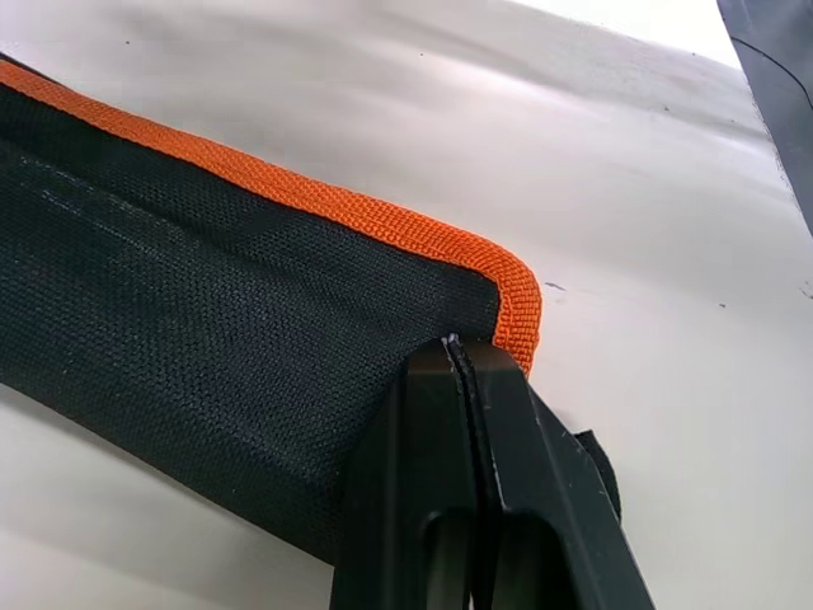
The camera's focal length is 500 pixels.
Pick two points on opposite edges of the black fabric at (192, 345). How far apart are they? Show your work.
Actual span ≈ 5.9 cm
Opposite edges: (147, 460), (252, 194)
Apparent span = √((252 - 147)² + (460 - 194)²) = 286 px
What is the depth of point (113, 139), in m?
0.117
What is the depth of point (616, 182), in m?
0.170
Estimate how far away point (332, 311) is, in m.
0.100
